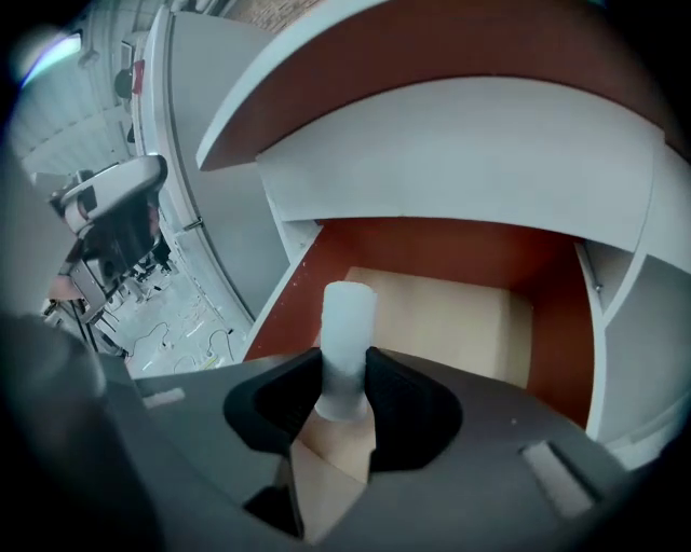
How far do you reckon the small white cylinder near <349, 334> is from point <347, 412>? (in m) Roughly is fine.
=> They're about 0.06 m apart.
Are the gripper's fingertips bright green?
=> No, they're black
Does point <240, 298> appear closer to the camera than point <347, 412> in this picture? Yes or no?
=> No.
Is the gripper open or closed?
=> Closed around an object
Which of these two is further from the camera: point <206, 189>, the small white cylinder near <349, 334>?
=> The more distant is point <206, 189>.
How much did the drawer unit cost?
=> I can't tell its price from the photo.
